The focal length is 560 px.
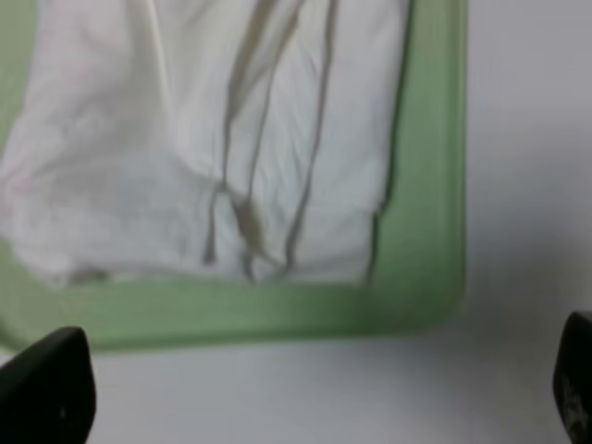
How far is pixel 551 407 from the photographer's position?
0.328 meters

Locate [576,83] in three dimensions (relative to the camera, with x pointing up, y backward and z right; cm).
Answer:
(7.1, -29.8, 14.7)

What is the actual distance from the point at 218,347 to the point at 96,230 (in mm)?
90

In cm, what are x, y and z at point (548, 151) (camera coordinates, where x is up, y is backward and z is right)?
(3.6, -30.3, 13.5)

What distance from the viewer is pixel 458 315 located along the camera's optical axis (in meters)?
0.315

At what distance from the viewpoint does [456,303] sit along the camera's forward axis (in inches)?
12.32

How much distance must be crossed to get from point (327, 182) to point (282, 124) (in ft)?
0.127

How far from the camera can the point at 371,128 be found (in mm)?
294

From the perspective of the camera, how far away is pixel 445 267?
30.8 cm

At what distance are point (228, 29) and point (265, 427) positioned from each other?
0.218 m

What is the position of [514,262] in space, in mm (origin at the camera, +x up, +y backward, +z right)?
(-24, -313, 121)

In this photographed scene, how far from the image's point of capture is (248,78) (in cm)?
28.6

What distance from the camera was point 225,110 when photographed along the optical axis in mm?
288

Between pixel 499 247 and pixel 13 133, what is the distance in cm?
26.3

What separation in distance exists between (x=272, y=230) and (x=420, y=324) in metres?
0.098

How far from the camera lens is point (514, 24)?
0.291m

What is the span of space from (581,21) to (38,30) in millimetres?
273

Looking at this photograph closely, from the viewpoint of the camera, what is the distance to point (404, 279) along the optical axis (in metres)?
0.308
